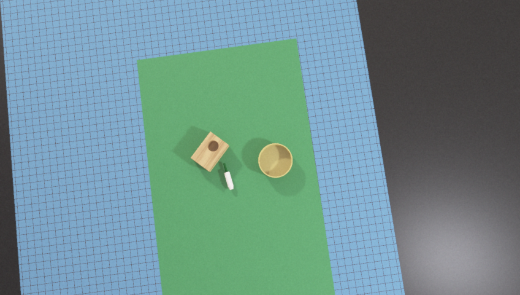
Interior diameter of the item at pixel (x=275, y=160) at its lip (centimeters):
6.0 cm
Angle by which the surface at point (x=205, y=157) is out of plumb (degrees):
90°
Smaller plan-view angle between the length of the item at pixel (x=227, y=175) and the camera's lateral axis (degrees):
73°
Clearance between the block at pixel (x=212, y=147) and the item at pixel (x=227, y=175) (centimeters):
1.1 cm
